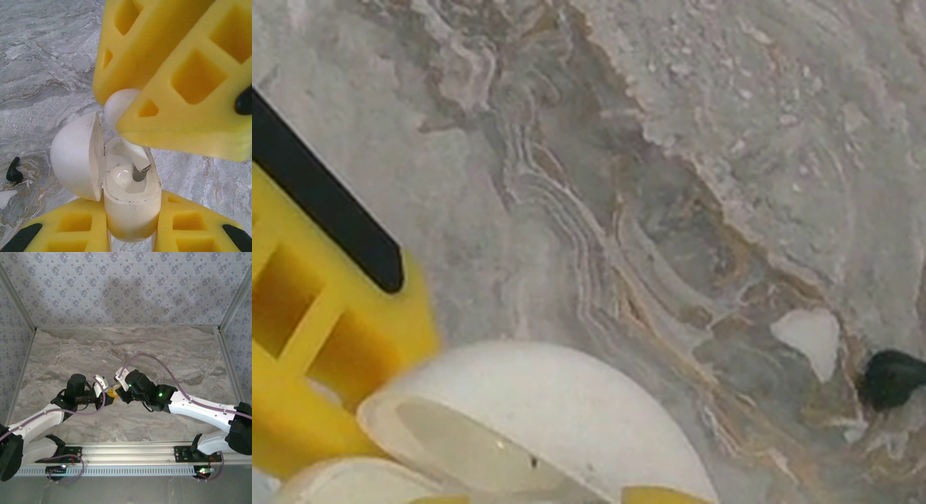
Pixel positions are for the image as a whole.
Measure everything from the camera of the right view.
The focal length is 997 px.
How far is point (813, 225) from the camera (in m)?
0.303
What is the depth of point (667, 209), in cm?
30.6
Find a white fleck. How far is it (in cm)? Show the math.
Position in the image: (807, 340)
Endpoints: (788, 311), (838, 358)
Size in pixels = √((838 - 788)² + (358 - 311)²) = 69 px
Physical size ≈ 1.9 cm
Distance = focal length · physical size / size in pixels = 997 · 1.9 / 69 = 27.5 cm
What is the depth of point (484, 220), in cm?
30.5
